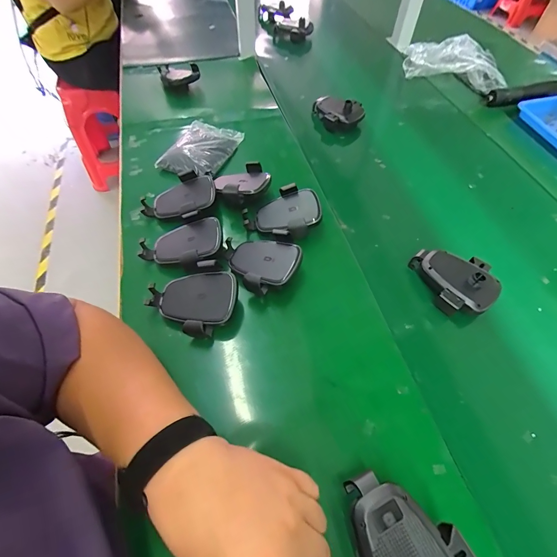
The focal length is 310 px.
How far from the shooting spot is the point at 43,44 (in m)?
0.947

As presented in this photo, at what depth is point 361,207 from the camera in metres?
0.542

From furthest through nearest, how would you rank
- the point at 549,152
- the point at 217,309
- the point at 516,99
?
the point at 516,99 > the point at 549,152 > the point at 217,309

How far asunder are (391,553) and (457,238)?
43.6 cm

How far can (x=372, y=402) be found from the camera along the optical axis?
1.174 ft

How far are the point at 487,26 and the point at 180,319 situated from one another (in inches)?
50.18

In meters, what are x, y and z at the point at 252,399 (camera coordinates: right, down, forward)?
(-0.030, 0.138, 0.357)

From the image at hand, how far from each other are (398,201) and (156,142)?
46.6 cm

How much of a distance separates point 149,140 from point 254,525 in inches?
25.10

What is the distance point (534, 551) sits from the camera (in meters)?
0.313

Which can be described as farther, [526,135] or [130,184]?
[526,135]

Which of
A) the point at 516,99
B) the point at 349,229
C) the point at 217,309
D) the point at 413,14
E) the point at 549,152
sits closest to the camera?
the point at 217,309

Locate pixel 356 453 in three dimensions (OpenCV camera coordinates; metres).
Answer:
(0.086, 0.193, 0.344)

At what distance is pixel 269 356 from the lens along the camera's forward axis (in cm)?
37.6

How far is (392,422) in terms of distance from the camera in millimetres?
349

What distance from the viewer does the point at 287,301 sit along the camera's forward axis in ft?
1.408

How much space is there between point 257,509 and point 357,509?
0.305 ft

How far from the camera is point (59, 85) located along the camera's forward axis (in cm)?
111.2

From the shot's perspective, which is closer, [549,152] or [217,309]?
[217,309]

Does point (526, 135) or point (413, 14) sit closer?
point (526, 135)

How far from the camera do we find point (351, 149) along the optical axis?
2.133 feet

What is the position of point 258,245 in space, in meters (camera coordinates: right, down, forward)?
(-0.029, -0.048, 0.448)

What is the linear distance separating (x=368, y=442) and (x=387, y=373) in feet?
0.260
